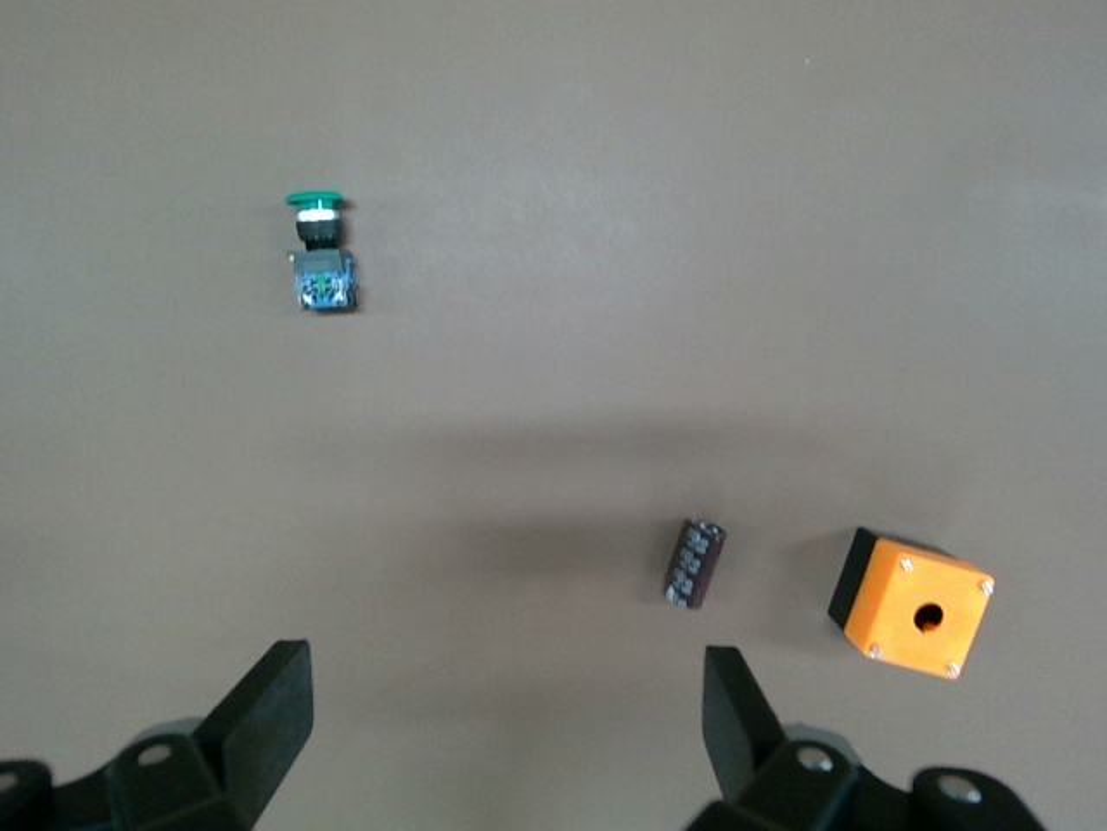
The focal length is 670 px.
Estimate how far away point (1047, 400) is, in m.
0.501
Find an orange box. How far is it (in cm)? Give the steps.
Pixel: (908, 605)
Edges: (887, 661), (929, 548)
Size in the image = sqrt((929 - 887)**2 + (661 - 548)**2) = 121 px
Real size ~ 8.5 cm
Distance from the camera = focal length * real size / size in the image = 670 * 8.5 / 121 = 47.1 cm
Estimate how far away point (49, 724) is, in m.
0.525
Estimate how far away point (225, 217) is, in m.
0.472
